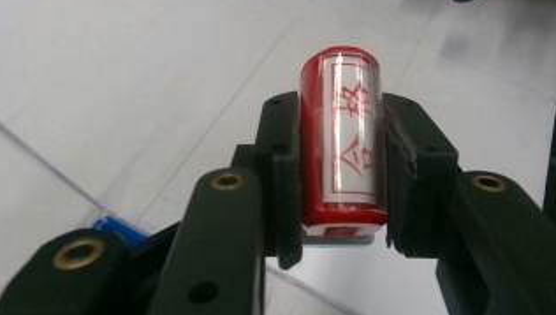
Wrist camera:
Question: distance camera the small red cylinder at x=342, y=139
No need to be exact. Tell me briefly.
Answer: About 0.10 metres.

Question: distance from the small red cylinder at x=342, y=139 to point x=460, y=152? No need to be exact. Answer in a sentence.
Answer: That's roughly 0.16 metres.

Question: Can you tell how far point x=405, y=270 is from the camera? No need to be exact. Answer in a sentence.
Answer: The depth is 0.19 metres.

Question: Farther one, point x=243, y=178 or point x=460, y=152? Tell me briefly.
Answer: Farther: point x=460, y=152

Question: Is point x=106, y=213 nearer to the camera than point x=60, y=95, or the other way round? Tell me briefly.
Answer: Point x=106, y=213, by the look of it.

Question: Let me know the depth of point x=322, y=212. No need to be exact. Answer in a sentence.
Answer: I'd say 0.09 metres.

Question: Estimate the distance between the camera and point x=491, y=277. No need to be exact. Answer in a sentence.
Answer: I'd say 0.06 metres.

